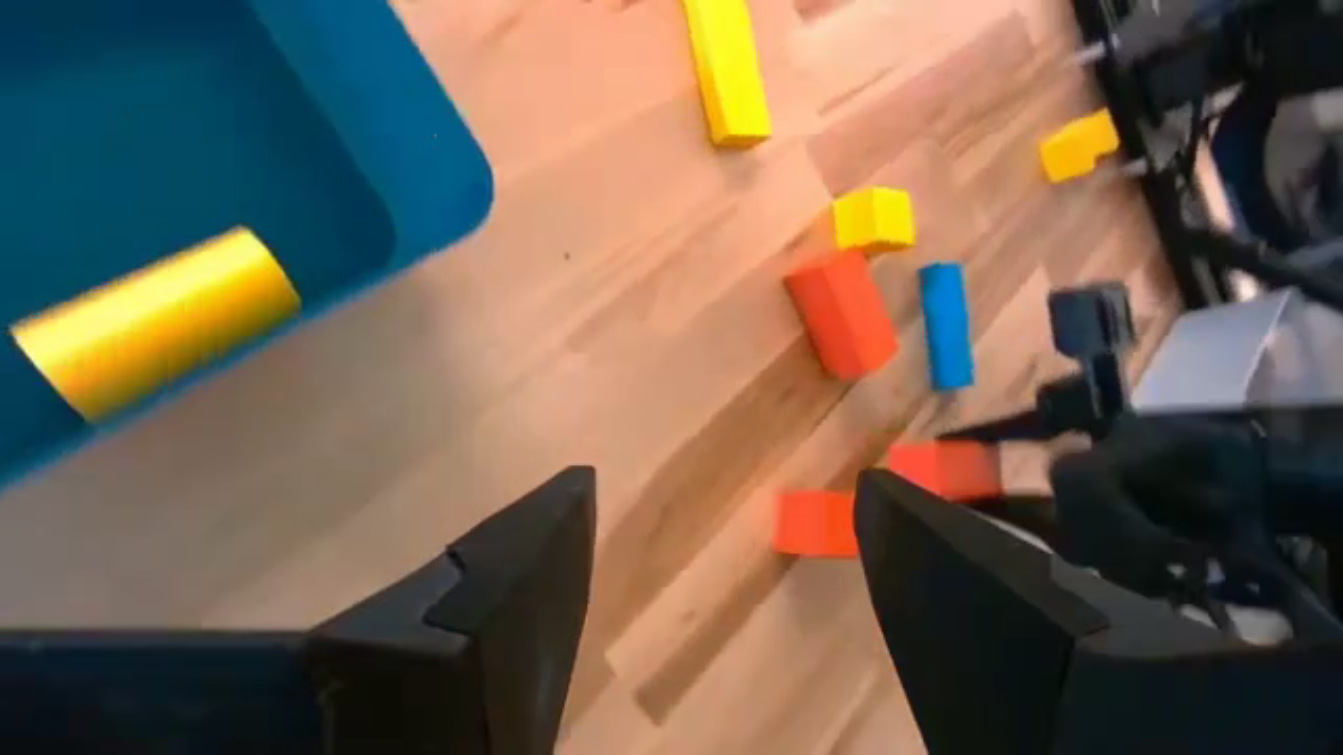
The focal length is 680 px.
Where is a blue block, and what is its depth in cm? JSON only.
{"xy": [939, 275], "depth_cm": 41.1}
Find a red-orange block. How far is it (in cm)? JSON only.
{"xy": [832, 286], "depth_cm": 33.5}
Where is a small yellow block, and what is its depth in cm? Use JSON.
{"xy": [873, 210], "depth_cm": 35.8}
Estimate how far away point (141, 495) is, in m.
0.201
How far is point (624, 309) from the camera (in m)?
0.299
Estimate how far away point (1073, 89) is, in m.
0.560
